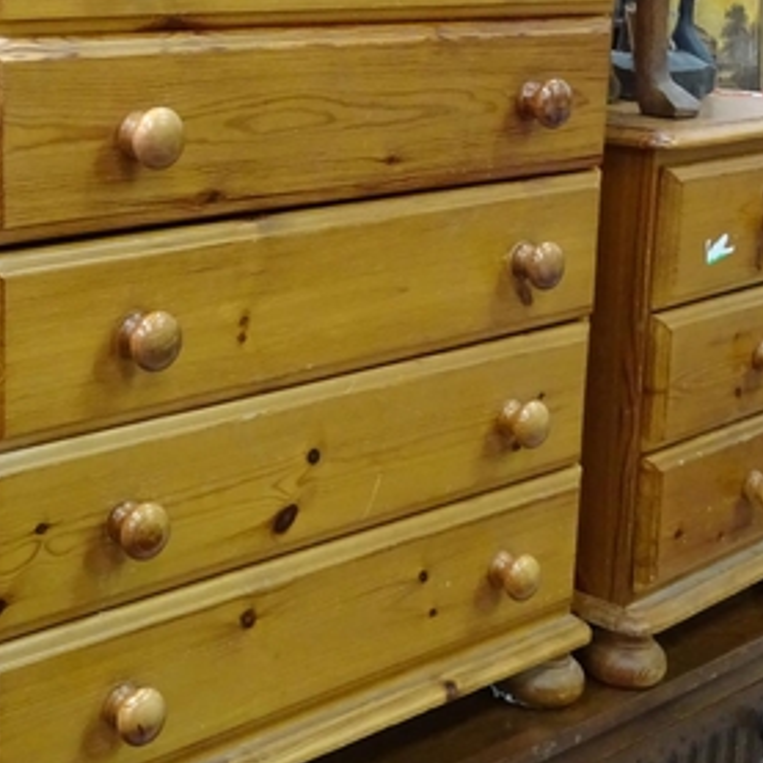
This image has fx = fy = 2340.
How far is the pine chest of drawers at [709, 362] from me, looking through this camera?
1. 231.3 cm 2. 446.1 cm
1.

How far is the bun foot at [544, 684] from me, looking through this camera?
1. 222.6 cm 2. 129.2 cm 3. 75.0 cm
1.

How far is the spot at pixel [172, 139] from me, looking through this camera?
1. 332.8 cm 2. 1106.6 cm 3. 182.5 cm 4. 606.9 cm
3.

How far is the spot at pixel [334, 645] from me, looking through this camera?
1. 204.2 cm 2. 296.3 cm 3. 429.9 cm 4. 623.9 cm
1.

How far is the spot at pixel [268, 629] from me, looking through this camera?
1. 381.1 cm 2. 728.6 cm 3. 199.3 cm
3.

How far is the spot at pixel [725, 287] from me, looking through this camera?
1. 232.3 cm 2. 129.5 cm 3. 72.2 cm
1.

